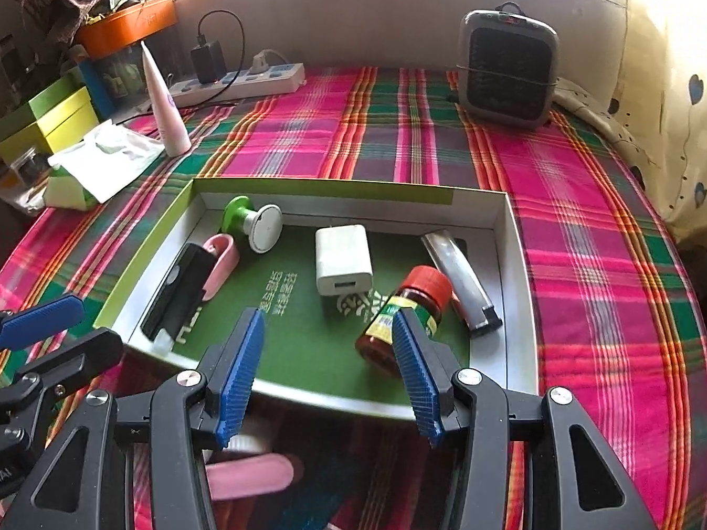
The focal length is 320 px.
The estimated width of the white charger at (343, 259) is 1.2 inches.
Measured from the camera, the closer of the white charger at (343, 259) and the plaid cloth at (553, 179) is the white charger.
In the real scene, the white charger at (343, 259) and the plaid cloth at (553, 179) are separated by 9.0 inches, point to point.
